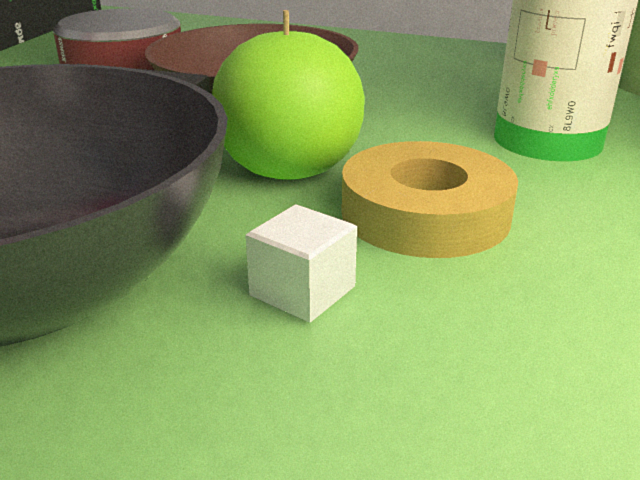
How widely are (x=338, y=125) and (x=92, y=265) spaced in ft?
0.469

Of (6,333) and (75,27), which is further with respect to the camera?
(75,27)

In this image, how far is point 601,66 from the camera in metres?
0.309

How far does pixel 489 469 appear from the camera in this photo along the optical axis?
0.545 feet

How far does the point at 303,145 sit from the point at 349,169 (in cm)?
2.2

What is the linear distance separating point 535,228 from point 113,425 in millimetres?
181

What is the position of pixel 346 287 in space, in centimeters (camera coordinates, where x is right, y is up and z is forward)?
(0.9, -1.7, 22.9)

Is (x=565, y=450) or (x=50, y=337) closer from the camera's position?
(x=565, y=450)

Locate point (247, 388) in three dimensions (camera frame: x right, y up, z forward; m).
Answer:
(-0.021, -0.043, 0.191)

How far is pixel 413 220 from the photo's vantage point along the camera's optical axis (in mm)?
246

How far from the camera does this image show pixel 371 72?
1.536 ft

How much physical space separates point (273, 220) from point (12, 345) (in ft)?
0.301

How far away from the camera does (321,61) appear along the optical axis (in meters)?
0.278

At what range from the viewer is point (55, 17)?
57.8cm

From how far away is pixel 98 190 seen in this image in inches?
10.83

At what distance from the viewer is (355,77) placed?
0.292 m

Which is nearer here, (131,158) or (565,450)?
(565,450)

